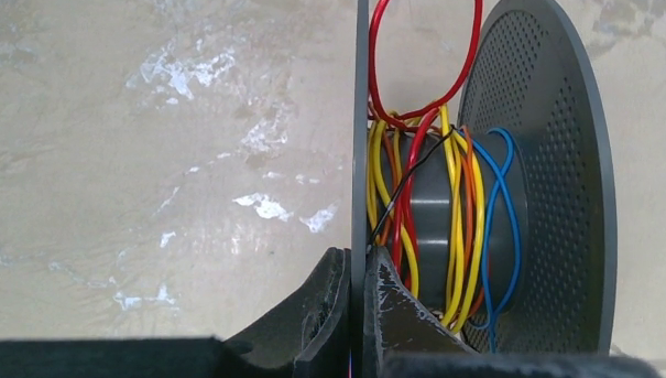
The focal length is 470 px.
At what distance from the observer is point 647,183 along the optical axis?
1.090 feet

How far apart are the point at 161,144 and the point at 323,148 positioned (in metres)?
0.115

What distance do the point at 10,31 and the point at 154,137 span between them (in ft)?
0.434

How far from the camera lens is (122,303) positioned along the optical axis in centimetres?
34.2

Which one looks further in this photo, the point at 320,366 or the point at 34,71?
the point at 34,71

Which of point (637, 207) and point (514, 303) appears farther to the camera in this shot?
point (637, 207)

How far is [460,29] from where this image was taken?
35.1 cm

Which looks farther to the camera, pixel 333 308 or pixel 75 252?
pixel 75 252

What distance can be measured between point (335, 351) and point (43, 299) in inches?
12.97

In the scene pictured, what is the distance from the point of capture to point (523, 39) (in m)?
0.165

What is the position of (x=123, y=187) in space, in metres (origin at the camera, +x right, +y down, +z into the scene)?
(-0.146, -0.001, 0.350)

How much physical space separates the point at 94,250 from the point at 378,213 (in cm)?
25.5

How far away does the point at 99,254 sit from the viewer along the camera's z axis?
0.346 meters

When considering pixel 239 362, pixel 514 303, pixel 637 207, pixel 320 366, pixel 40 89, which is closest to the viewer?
pixel 239 362

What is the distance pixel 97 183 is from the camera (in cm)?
35.2

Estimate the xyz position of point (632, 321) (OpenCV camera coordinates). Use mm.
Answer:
(218, 97, 323)

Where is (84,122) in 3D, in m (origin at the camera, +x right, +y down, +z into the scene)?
(-0.176, -0.047, 0.356)

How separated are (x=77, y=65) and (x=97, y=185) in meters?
0.090

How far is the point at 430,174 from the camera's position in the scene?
173mm

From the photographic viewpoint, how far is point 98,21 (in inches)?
14.33

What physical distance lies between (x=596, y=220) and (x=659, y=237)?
271mm

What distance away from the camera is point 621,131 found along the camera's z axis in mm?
337

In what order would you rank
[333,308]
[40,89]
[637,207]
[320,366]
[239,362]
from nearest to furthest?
[239,362], [320,366], [333,308], [637,207], [40,89]
